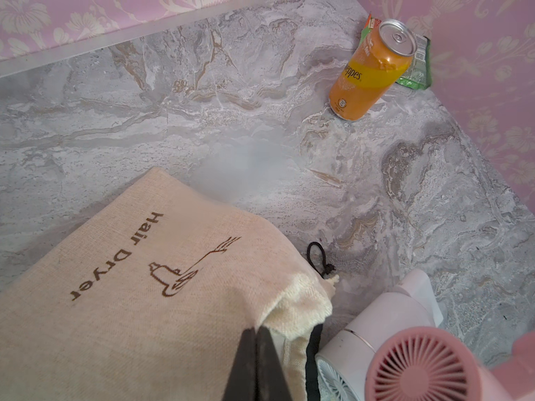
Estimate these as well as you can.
Compared with the spot now at the image centre, does the pink hair dryer slip out of the picture earlier or later when the camera turns right?
(A) earlier
(B) later
B
If this photo were rotated 180 degrees, which side would the pink hair dryer be on, right or left?
(A) right
(B) left
B
